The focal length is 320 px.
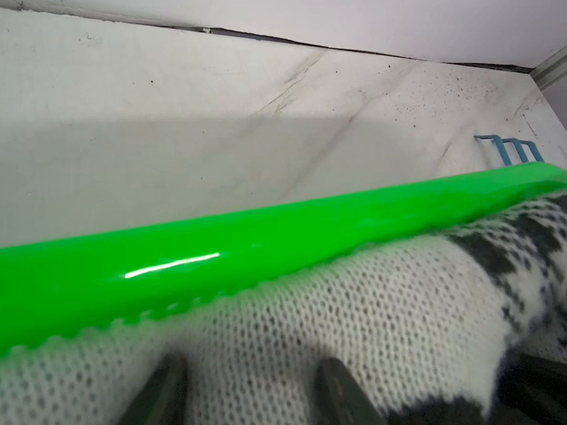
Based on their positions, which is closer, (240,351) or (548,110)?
(240,351)

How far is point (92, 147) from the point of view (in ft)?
0.565

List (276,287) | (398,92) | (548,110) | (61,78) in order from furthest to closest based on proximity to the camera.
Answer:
1. (548,110)
2. (398,92)
3. (61,78)
4. (276,287)

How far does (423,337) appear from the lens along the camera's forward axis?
0.108 meters

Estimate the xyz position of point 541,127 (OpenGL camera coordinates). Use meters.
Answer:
(0.347, 0.109, -0.456)

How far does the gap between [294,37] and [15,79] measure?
0.213m

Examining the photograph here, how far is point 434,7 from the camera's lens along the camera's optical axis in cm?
30.8

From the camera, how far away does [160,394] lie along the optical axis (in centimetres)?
7.6

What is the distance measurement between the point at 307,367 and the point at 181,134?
0.525 feet

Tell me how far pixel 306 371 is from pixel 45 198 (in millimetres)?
150

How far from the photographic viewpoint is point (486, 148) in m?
0.370

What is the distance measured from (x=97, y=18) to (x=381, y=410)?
0.874 feet

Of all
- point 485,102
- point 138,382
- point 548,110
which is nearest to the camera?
point 138,382

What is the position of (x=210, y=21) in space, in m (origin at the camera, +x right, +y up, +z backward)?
(-0.058, 0.141, -0.240)

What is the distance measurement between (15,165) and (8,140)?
0.014 meters

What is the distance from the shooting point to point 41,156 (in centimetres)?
15.8

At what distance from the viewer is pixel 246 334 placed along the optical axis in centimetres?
9.0

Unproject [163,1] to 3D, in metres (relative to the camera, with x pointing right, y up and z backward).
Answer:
(-0.086, 0.142, -0.215)

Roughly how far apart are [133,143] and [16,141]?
0.058m

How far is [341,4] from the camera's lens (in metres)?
0.267

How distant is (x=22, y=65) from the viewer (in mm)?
170

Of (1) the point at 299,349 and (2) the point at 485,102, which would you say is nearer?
(1) the point at 299,349
